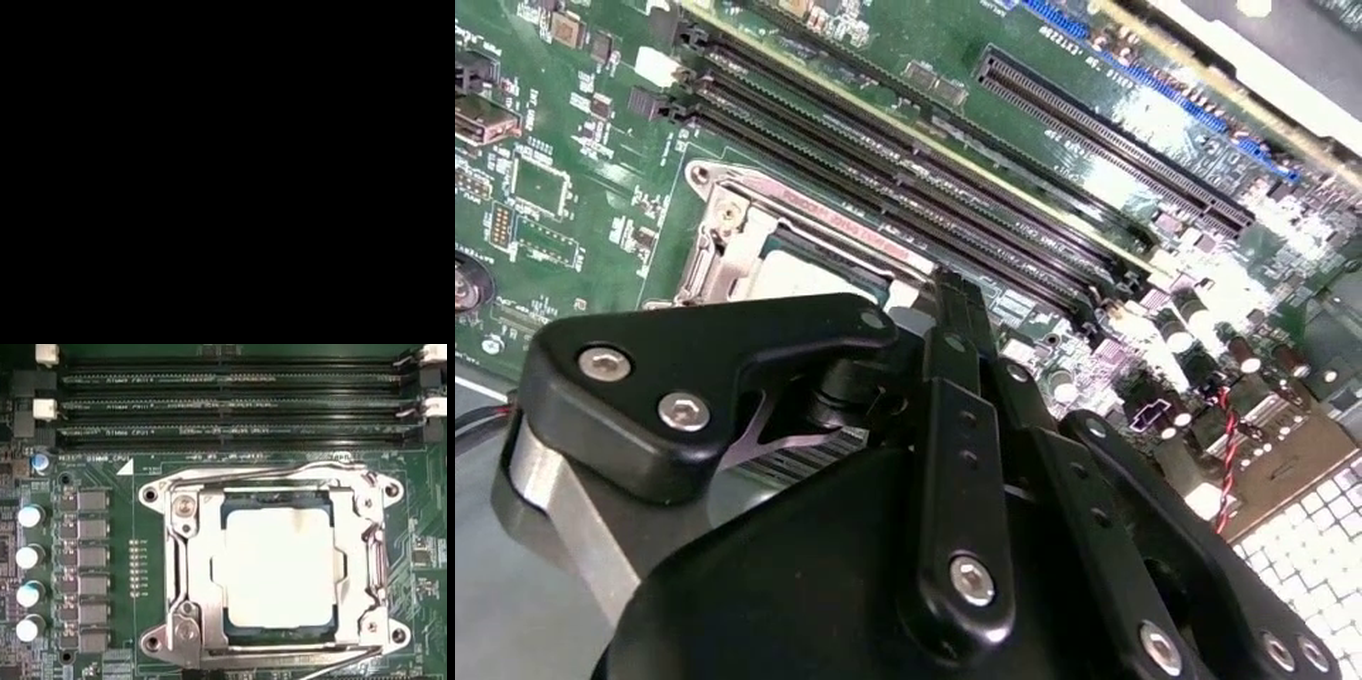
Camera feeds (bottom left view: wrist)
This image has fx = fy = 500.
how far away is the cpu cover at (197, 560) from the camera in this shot I'd say 0.185 metres.
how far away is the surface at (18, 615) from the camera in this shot I'd say 0.182 metres.
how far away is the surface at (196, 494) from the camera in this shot I'd say 0.186 metres.
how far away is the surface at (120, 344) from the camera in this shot I'd say 0.190 metres.
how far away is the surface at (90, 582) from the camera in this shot I'd say 0.179 metres.
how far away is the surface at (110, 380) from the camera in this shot I'd say 0.188 metres.
